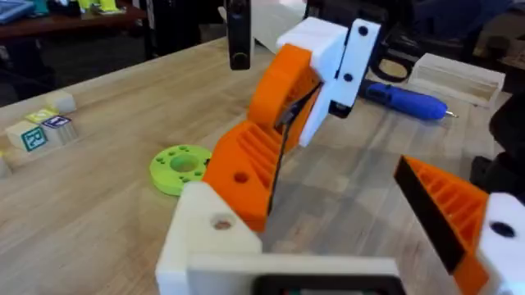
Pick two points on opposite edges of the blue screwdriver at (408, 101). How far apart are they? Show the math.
Real size: about 4.4 cm
Endpoints: (405, 112), (411, 91)
Apparent size = sqrt((411 - 405)^2 + (112 - 91)^2) = 22 px
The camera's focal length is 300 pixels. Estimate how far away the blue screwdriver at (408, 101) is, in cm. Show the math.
Depth = focal length * real size / apparent size = 300 * 4.4 / 22 = 60.0 cm
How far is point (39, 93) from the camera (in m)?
1.307
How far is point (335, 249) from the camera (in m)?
0.338
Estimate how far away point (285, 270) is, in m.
0.083
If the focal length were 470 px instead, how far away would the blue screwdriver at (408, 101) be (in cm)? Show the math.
Depth = focal length * real size / apparent size = 470 * 4.4 / 22 = 94.0 cm
